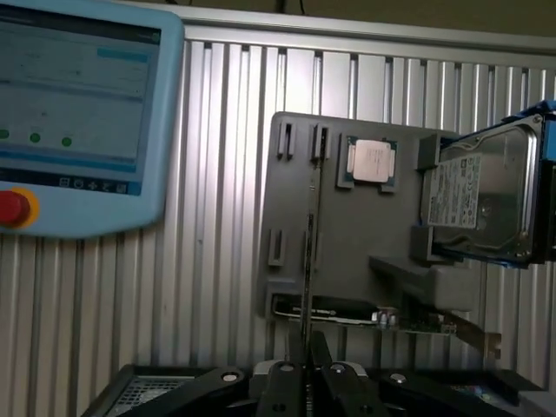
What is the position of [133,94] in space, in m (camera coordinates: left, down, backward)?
(0.138, -0.113, -0.326)

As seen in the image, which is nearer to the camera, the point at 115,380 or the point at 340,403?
the point at 340,403

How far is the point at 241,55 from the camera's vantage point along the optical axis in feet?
1.205

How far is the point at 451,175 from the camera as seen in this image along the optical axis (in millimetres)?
313

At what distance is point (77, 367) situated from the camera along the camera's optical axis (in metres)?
0.348

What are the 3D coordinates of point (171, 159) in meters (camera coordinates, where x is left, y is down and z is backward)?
(0.111, -0.056, -0.359)

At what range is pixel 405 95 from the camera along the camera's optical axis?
38.0 cm

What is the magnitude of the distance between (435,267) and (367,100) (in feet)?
0.696

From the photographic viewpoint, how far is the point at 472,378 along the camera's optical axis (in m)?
0.366

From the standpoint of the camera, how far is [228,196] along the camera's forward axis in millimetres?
364

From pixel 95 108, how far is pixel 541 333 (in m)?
0.537

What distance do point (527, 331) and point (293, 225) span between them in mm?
298

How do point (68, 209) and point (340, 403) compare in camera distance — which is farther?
point (68, 209)

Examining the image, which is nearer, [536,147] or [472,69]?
[536,147]

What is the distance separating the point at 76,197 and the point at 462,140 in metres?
0.358

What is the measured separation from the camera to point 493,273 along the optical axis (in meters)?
0.386

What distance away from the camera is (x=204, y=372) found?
349mm

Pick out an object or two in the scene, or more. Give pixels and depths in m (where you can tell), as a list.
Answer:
- green card (382, 318): 0.302 m
- processor chip (371, 161): 0.354 m
- ram (311, 261)
- hard drive (481, 191): 0.270 m
- pendant (77, 113): 0.321 m
- holder (347, 252): 0.367 m
